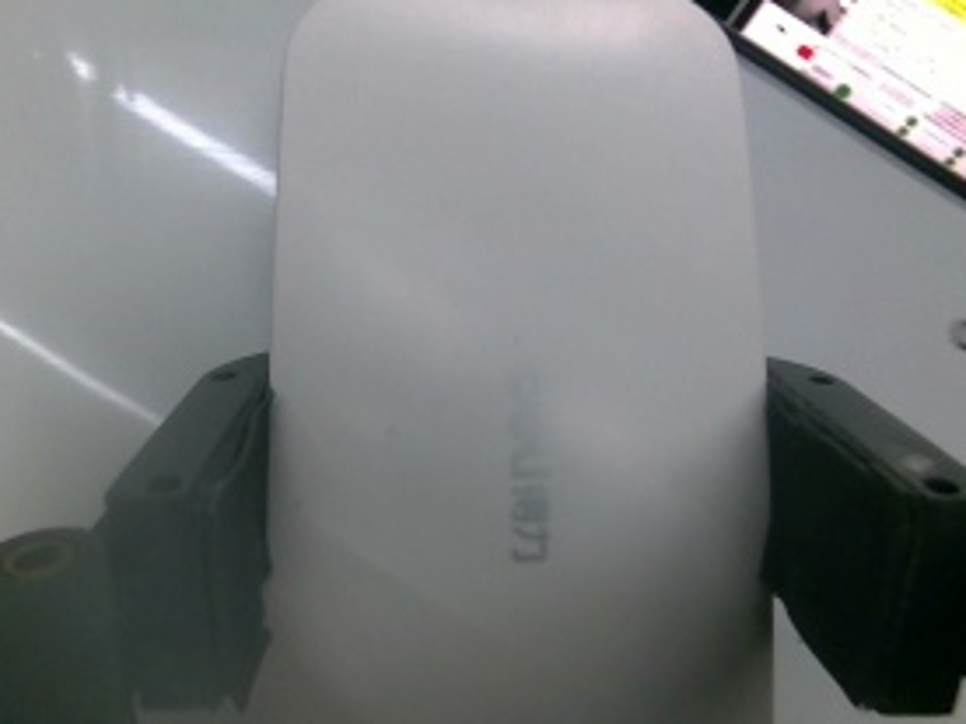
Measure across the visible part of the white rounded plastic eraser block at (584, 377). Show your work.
Real size ≈ 5.7 cm
Endpoints: (274, 377), (764, 377)
Apparent size = 764 - 274 = 490 px
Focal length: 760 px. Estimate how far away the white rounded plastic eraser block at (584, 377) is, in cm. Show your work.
Depth = focal length · real size / apparent size = 760 · 5.7 / 490 = 8.8 cm
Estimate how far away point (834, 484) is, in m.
0.078
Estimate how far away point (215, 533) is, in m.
0.070
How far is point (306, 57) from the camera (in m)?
0.095
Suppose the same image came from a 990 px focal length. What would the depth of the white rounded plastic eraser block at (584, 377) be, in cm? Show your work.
Depth = focal length · real size / apparent size = 990 · 5.7 / 490 = 11.5 cm
